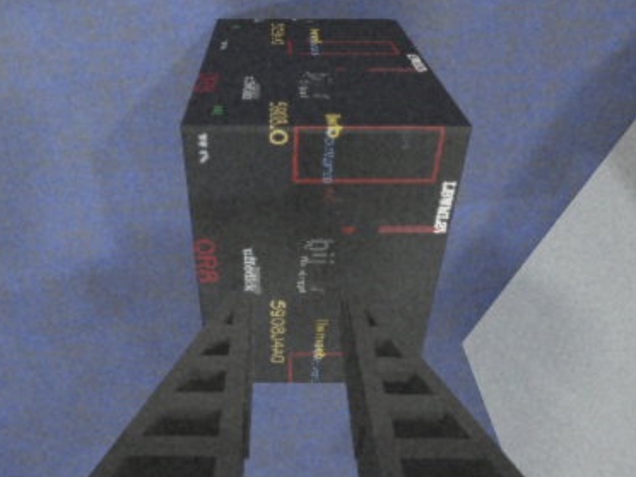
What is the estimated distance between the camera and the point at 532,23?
0.476ft

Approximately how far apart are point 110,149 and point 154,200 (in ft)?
0.070

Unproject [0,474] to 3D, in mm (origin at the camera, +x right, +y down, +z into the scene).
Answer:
(-154, 114, 254)

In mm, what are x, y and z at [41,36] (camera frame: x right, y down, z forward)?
(-74, -54, 137)

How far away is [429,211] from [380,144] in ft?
0.054

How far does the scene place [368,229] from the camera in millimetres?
97

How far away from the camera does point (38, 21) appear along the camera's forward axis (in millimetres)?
135

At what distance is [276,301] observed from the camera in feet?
0.347

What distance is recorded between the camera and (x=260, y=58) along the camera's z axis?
11.1 centimetres

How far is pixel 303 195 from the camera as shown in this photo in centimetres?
9.2

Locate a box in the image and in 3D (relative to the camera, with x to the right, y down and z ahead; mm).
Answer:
[318, 182], at (0, -10, 90)

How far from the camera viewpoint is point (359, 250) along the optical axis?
0.100 meters

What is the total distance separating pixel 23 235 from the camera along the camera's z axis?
17.4 centimetres

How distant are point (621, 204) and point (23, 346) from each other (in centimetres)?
21.3
